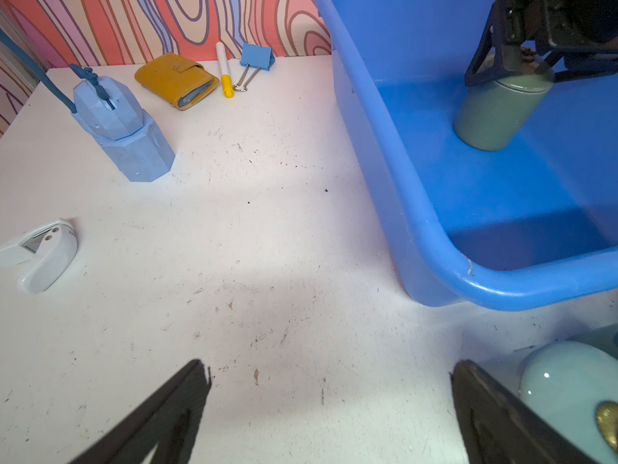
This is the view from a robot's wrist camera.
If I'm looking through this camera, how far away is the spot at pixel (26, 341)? roughly 24.3 cm
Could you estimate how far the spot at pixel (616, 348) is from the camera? roughly 16.6 cm
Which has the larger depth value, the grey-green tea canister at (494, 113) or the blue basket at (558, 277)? the grey-green tea canister
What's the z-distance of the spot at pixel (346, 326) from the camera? roughly 23.5 cm
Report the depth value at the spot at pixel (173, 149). roughly 35.4 cm
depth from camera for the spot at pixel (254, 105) roughly 39.5 cm
